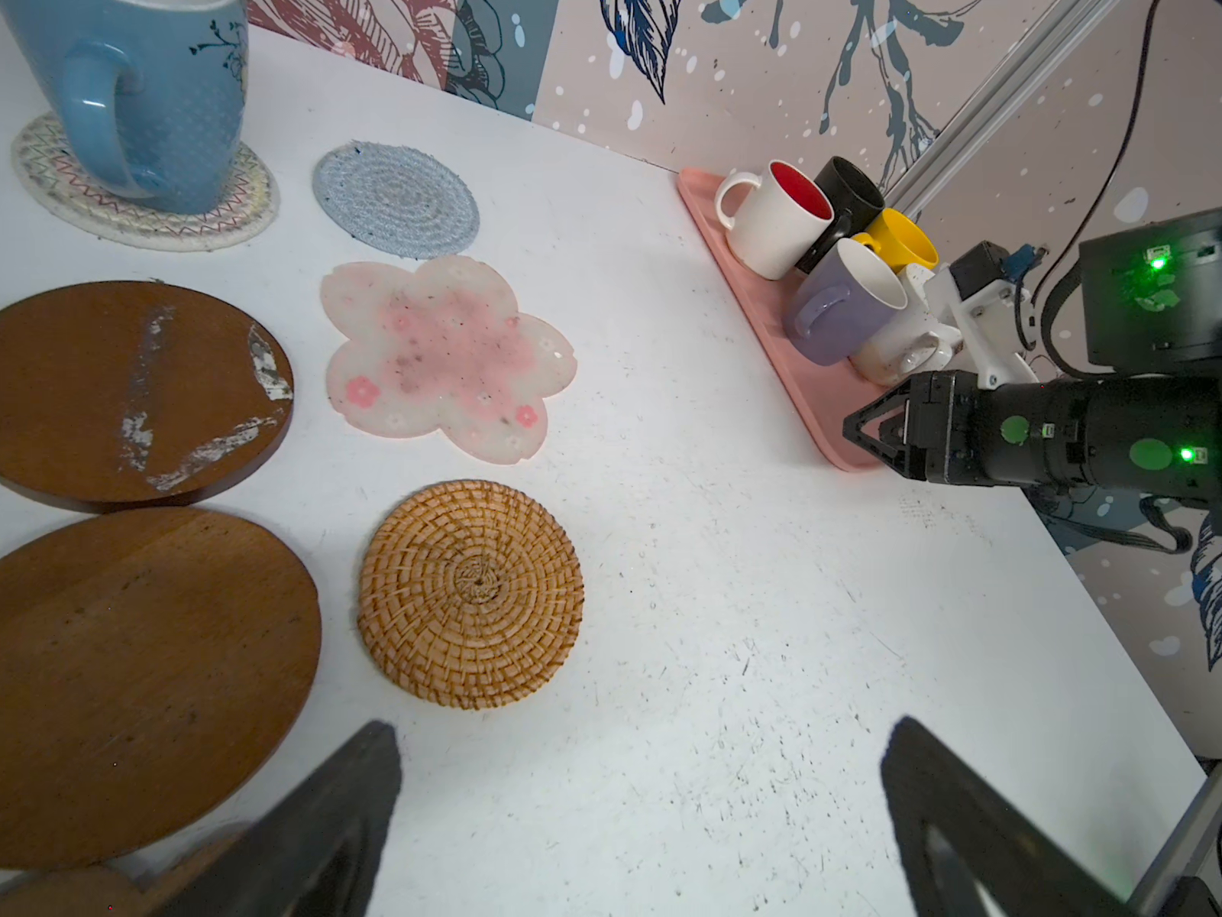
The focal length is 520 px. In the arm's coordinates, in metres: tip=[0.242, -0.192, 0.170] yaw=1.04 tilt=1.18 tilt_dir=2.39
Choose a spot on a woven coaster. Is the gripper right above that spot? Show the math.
Woven coaster: at (470, 575)
Spot straight below the gripper: (447, 818)
Gap right in the picture ≈ -0.011 m (measured in the arm's xy plane; from this camera angle, the point appears right of the landing spot)
Gap up in the picture ≈ 0.091 m
Picture right, in the arm's axes = (cos(yaw), sin(yaw)) = (cos(1.04), sin(1.04)) = (0.506, 0.862)
Picture up, in the arm's axes = (-sin(yaw), cos(yaw)) = (-0.862, 0.506)
Move = gap right · picture right + gap up · picture up = -0.011 · (0.506, 0.862) + 0.091 · (-0.862, 0.506) = (-0.084, 0.037) m
Goal = tip + move = (0.242, -0.192) + (-0.084, 0.037) = (0.158, -0.155) m
Distance to move = √((-0.084)² + 0.037²) = 0.092 m
Lined up (within 0.02 m)? 0.092 ≥ 0.02, so no
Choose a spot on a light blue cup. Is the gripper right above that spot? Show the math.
Light blue cup: at (139, 65)
Spot straight below the gripper: (447, 818)
Gap right in the picture ≈ -0.189 m
Gap up in the picture ≈ 0.225 m
Picture right, in the arm's axes = (cos(yaw), sin(yaw)) = (cos(1.04), sin(1.04)) = (0.506, 0.862)
Picture up, in the arm's axes = (-sin(yaw), cos(yaw)) = (-0.862, 0.506)
Move = gap right · picture right + gap up · picture up = -0.189 · (0.506, 0.862) + 0.225 · (-0.862, 0.506) = (-0.290, -0.049) m
Goal = tip + move = (0.242, -0.192) + (-0.290, -0.049) = (-0.048, -0.241) m
Distance to move = √((-0.290)² + (-0.049)²) = 0.294 m
Lined up (within 0.02 m)? 0.294 ≥ 0.02, so no
